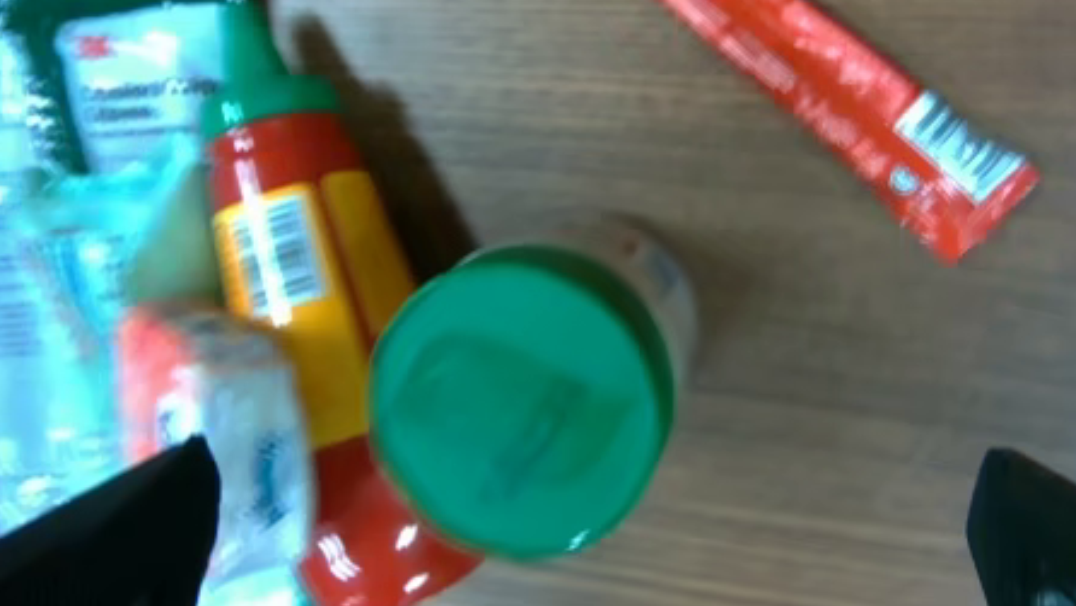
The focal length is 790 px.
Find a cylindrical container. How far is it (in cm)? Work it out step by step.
Location: (534, 353)
Opposite edges: (387, 331), (669, 425)
Size in the image = √((669 − 387)² + (425 − 331)²) = 297 px
True size ≈ 6.3 cm
Depth = focal length × true size / size in the image = 790 × 6.3 / 297 = 16.8 cm
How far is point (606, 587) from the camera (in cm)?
25.5
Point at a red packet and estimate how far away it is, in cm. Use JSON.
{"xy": [946, 175], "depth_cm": 21.0}
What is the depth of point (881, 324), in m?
0.228
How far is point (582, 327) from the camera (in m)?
0.161
